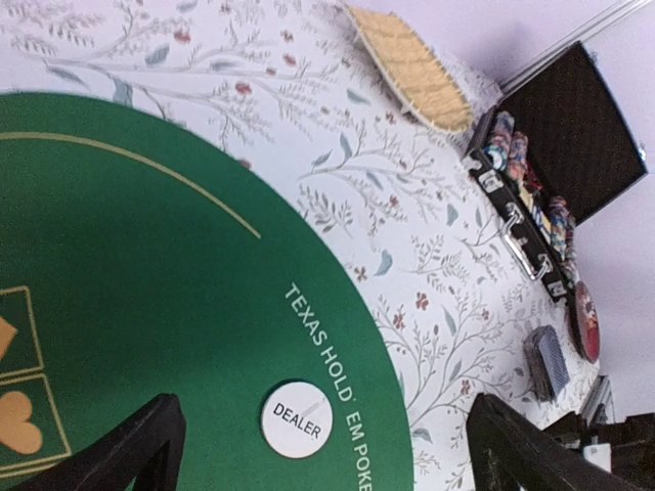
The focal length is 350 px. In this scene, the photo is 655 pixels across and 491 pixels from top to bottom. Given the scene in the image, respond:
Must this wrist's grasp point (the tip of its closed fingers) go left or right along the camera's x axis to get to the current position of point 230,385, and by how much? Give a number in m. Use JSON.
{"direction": "left", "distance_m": 0.052}

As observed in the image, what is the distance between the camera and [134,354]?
0.509 feet

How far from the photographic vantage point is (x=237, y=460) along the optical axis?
6.41 inches

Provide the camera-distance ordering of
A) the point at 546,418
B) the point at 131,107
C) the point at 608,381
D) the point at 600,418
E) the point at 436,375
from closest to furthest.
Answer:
1. the point at 131,107
2. the point at 436,375
3. the point at 546,418
4. the point at 600,418
5. the point at 608,381

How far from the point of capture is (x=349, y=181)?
11.42 inches

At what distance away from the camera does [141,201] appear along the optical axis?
0.606ft

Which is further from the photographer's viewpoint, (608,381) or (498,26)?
(608,381)

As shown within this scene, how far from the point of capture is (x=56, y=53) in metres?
0.176

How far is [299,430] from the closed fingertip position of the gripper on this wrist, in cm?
11.4

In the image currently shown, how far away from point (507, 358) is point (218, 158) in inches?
13.92

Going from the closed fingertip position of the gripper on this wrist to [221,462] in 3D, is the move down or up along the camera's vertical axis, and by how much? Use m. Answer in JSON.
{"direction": "down", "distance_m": 0.069}

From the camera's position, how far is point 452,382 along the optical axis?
0.280m

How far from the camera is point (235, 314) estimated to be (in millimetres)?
195

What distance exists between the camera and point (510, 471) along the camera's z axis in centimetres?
6.8

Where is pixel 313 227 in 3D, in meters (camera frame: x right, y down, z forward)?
(-0.008, -0.009, 0.252)

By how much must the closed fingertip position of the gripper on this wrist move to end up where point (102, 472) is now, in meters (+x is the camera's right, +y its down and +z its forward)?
(-0.047, -0.003, -0.042)

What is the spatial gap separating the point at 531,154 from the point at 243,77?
20.21 inches

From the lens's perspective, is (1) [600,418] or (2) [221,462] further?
(1) [600,418]

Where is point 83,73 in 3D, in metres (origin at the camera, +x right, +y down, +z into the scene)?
(-0.170, -0.118, 0.185)

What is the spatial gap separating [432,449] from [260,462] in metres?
0.150

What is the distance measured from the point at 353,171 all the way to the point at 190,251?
160mm

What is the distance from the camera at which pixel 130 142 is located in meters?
0.191

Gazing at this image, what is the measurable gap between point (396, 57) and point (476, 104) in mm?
220

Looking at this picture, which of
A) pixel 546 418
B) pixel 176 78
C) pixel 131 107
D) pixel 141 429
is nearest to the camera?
pixel 141 429

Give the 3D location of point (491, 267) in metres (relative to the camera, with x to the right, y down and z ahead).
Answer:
(0.197, 0.032, 0.378)

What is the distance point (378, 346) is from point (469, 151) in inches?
11.73

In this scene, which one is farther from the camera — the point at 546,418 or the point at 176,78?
the point at 546,418
